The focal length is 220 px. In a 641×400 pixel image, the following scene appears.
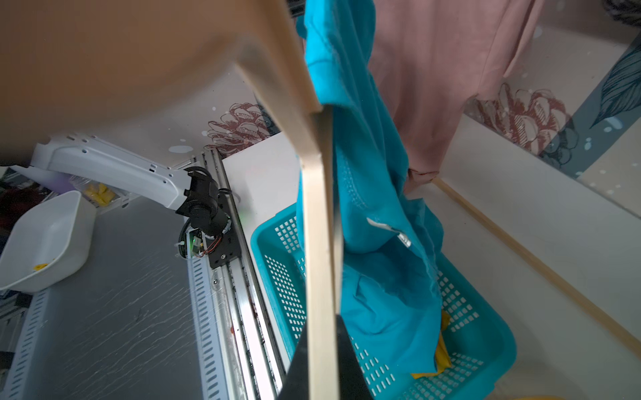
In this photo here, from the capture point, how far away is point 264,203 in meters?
0.603

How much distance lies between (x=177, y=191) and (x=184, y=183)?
2.3 cm

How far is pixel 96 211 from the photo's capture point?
0.671 m

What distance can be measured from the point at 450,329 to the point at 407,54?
43.9 centimetres

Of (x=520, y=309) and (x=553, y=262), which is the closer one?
(x=520, y=309)

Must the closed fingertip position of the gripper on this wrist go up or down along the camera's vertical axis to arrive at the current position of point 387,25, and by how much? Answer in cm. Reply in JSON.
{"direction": "up", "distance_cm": 31.5}

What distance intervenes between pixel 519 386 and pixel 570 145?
50.4 centimetres

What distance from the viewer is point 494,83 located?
39.9 centimetres

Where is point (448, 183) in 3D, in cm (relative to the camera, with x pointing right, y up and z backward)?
(30.7, 3.1, -54.5)

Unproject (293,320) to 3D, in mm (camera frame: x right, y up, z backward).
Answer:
(-45, -184, -361)

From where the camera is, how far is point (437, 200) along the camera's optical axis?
20.64 inches

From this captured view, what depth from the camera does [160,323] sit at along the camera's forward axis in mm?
463

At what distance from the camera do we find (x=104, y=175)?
14.65 inches

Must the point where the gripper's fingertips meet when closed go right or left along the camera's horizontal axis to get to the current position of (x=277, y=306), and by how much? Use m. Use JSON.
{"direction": "left", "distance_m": 0.069}

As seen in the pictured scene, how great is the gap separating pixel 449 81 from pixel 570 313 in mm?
424

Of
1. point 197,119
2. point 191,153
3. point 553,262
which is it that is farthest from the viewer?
point 191,153

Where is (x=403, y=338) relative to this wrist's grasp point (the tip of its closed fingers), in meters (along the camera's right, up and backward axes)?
(0.100, -0.111, -0.181)

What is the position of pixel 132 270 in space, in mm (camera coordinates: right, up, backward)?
(-459, -165, -544)

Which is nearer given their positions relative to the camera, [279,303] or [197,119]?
[279,303]

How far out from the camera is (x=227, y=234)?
1.817ft

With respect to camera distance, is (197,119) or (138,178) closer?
(138,178)

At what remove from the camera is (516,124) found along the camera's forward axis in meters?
0.598

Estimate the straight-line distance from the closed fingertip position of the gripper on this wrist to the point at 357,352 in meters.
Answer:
0.351

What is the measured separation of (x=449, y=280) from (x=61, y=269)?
0.842 metres

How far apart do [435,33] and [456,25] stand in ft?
0.115

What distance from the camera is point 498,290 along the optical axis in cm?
40.2

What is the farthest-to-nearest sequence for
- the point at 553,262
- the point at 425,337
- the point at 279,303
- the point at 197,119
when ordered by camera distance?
the point at 197,119
the point at 553,262
the point at 279,303
the point at 425,337
